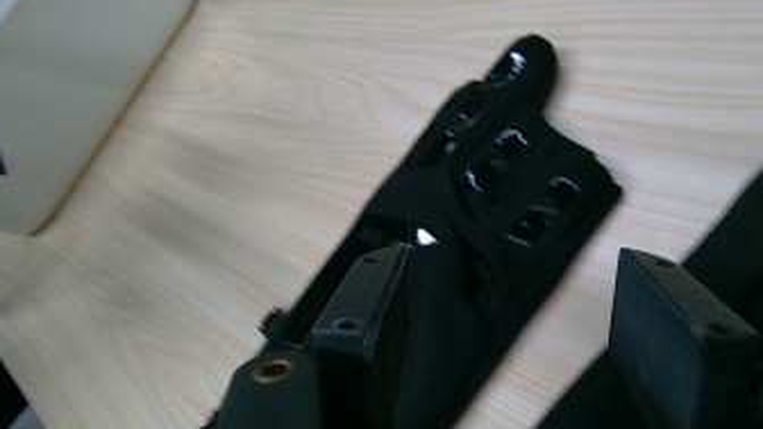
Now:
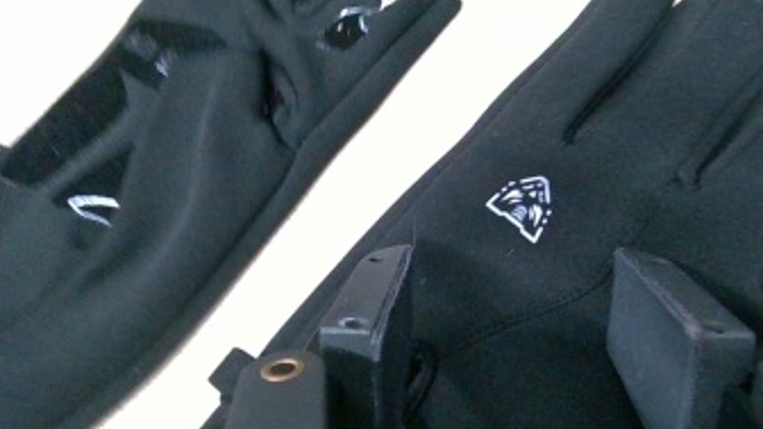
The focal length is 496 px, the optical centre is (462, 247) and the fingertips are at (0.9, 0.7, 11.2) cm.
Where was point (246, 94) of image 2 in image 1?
[454, 278]
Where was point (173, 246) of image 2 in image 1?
[408, 405]
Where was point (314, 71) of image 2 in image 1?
[506, 260]
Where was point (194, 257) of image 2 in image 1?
[423, 415]
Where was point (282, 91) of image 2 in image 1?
[482, 277]
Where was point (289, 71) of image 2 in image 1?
[486, 260]
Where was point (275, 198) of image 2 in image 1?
[480, 366]
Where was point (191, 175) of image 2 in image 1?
[418, 346]
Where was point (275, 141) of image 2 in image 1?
[478, 319]
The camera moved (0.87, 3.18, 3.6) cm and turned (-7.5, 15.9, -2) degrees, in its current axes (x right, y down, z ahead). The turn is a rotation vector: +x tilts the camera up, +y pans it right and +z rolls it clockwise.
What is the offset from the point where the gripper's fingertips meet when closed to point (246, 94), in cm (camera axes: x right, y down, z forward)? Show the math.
In image 1: (454, 278)
Lens distortion: small
With the camera's turn undone = (454, 278) rotated by (7.5, -15.9, 2) degrees = (312, 210)
Parallax in y = 210 - 94 = 116 px
Pixels from centre = 210 - 247 = -37 px
Depth = (focal length · move down - pixels from centre · move ahead) / parallax = (496 · 3.18 - (-37) · 3.6) / 116 = (1577.28 - (-133.2)) / 116 = 1710.48 / 116 = 14.7 cm
Right of the camera = (x - centre x) · depth / focal length = (246 - 462) · 14.7 / 496 = -6.4 cm
Down from the camera = (y - centre y) · depth / focal length = (94 - 247) · 14.7 / 496 = -4.5 cm
Offset = (right, down, depth) - fingertips = (-6.4, -4.5, 14.7) - (0.9, 0.7, 11.2) = (-7.3, -5.2, 3.5) cm
Between the fingers? no
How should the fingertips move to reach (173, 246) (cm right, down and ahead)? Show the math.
In image 1: (408, 405)
Lens distortion: small
With the camera's turn undone = (408, 405) rotated by (7.5, -15.9, 2) degrees = (260, 340)
Parallax in y = 340 - 246 = 94 px
Pixels from centre = 340 - 247 = 93 px
Depth = (focal length · move down - pixels from centre · move ahead) / parallax = (496 · 3.18 - 93 · 3.6) / 94 = (1577.28 - 334.8) / 94 = 1242.48 / 94 = 13.2 cm
Right of the camera = (x - centre x) · depth / focal length = (173 - 462) · 13.2 / 496 = -7.7 cm
Down from the camera = (y - centre y) · depth / focal length = (246 - 247) · 13.2 / 496 = 0.0 cm
Offset = (right, down, depth) - fingertips = (-7.7, 0.0, 13.2) - (0.9, 0.7, 11.2) = (-8.6, -0.7, 2.0) cm
Between the fingers? no
